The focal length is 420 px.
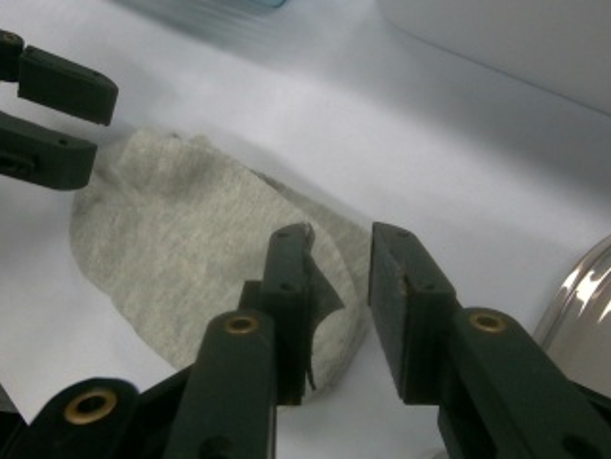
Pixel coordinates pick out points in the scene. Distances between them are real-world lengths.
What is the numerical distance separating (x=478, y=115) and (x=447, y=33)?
3.3cm

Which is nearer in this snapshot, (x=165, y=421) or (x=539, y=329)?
(x=165, y=421)

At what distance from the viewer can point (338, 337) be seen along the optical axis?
0.439 ft

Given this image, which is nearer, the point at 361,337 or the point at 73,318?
the point at 361,337

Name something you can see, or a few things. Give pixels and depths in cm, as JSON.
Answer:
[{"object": "sock", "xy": [184, 230], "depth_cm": 17.2}]

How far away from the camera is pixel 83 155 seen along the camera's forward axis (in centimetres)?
16.0

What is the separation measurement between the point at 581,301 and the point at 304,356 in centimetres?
9.5

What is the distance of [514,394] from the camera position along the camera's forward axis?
5.3cm

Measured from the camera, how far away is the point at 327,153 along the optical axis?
174 mm

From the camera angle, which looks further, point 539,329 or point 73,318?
point 73,318

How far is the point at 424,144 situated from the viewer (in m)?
0.160

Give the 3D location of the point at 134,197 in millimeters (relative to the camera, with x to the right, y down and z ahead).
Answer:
(-78, -14, 187)

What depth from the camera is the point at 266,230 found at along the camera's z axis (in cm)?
15.0

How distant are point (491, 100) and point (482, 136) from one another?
0.016m

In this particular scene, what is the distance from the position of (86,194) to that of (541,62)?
19.8 centimetres

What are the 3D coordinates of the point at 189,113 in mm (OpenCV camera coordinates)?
(-59, -59, 211)

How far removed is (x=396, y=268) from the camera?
0.081 metres

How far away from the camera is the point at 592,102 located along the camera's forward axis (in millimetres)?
136
